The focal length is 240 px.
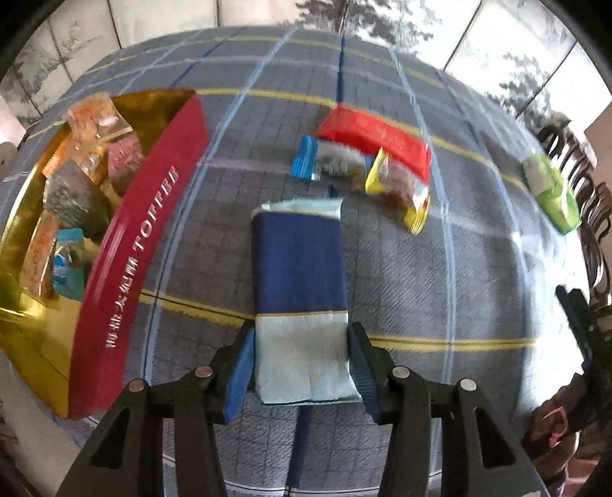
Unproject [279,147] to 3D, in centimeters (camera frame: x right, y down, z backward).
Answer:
(-1.8, -9.5, -17.3)

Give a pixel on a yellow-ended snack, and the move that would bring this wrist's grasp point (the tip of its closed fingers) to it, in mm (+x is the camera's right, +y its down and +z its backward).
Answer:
(400, 187), offset (71, -90, -22)

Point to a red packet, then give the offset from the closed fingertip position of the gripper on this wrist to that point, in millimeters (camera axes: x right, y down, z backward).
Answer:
(377, 136), offset (65, -144, -42)

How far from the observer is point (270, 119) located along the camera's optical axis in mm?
184

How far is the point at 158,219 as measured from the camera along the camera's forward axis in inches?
5.15

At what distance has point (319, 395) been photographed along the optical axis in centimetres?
10.1

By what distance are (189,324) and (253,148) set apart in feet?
0.457

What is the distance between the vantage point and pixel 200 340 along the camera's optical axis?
12.4 cm

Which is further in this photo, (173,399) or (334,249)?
(334,249)

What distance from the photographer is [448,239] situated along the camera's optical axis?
0.167 metres

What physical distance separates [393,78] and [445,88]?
0.460ft

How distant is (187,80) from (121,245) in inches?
9.80

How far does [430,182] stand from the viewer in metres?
0.184

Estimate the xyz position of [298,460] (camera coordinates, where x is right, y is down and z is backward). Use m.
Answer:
(-0.002, 0.116, -0.104)

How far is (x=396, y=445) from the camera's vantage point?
0.136ft

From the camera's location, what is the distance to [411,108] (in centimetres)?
22.4

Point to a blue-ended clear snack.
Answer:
(328, 163)

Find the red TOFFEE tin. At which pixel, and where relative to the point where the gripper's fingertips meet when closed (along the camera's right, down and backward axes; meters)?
(126,244), offset (-0.096, -0.045, 0.028)

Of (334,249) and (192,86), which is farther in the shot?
(192,86)

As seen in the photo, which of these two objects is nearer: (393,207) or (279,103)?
(393,207)

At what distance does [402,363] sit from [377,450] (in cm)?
6.2
